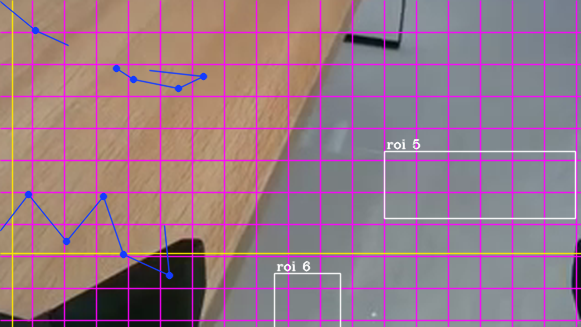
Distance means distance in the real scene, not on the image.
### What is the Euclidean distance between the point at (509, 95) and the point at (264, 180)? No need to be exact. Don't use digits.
Thirteen inches.

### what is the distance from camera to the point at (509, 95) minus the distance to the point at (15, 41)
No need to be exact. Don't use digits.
Nine inches.

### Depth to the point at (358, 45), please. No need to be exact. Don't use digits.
Twenty inches.

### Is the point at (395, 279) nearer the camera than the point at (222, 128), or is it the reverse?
The point at (222, 128).

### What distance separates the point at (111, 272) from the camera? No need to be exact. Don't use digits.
Six inches.

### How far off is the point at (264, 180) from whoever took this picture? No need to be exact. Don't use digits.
Seven inches.

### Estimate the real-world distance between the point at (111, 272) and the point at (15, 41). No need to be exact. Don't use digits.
Five inches.

